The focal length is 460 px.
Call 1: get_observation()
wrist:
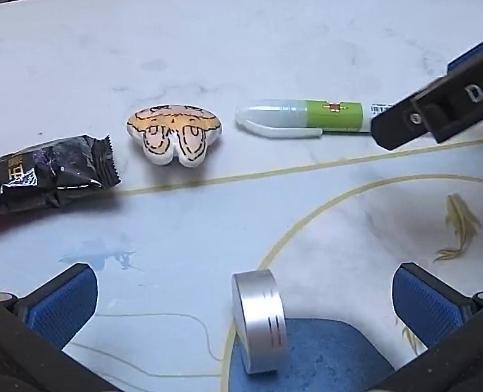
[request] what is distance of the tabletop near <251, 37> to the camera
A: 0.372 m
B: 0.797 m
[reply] A
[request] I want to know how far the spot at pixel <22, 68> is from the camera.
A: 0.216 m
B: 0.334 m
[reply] B
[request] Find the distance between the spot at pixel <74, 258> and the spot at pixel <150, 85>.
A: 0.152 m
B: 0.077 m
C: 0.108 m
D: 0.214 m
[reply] A
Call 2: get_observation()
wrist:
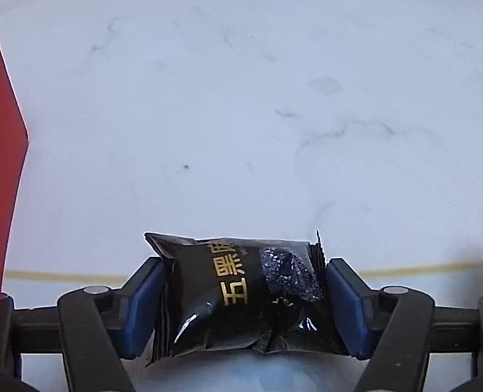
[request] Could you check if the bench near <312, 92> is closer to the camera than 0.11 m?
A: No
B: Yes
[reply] A
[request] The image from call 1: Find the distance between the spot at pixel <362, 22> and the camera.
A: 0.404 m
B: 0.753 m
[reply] A
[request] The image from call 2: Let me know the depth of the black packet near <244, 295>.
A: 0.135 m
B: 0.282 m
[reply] A
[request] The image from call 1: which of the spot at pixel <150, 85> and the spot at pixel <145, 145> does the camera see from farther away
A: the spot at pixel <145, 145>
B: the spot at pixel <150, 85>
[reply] B
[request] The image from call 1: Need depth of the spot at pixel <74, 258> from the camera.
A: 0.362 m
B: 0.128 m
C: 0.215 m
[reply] C
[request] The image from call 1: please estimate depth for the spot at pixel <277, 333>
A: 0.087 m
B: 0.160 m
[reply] B
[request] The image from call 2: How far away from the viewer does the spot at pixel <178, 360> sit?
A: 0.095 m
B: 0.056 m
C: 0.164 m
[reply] C
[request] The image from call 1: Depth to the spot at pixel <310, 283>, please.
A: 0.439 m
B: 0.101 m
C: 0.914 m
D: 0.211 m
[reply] D
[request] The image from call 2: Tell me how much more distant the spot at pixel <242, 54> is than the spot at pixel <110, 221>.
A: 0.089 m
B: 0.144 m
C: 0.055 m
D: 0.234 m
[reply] A
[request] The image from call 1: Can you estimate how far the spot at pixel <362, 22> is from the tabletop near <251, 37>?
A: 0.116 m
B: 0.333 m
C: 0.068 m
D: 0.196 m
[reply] A
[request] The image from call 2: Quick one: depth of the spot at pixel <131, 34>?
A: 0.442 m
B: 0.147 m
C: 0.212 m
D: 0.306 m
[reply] D
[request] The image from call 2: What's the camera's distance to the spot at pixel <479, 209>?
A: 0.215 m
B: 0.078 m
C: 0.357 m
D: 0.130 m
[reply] A
